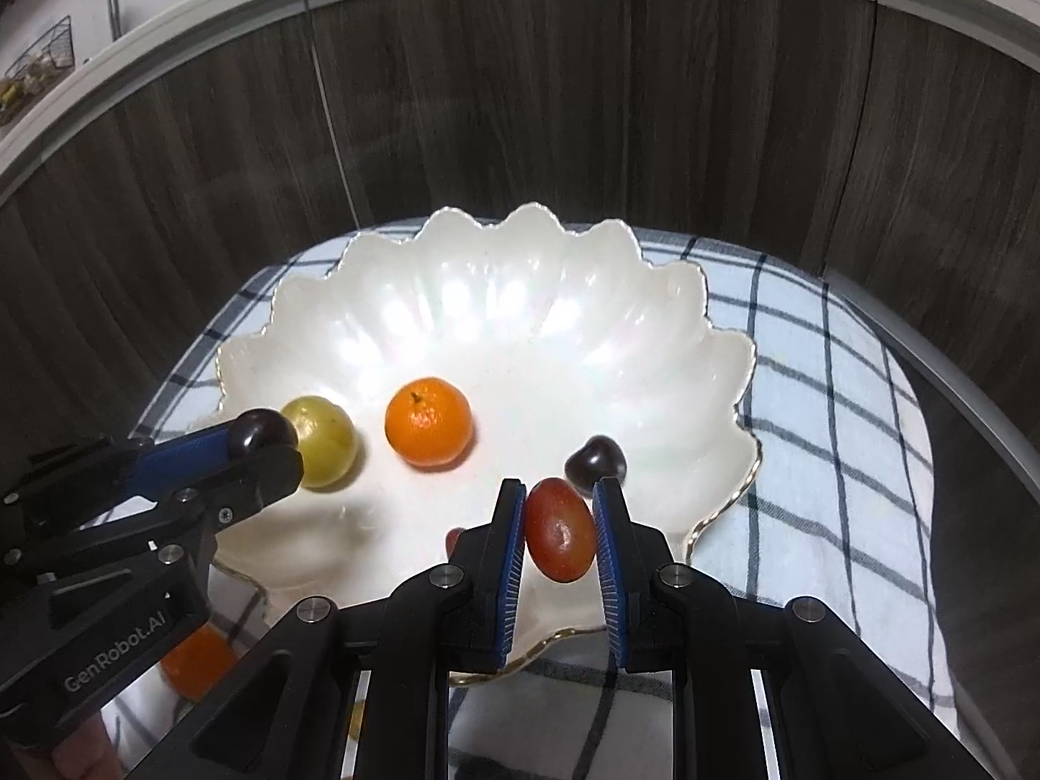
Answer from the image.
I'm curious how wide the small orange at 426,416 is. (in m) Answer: 0.045 metres wide.
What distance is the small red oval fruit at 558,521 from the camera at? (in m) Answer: Close to 0.112 metres.
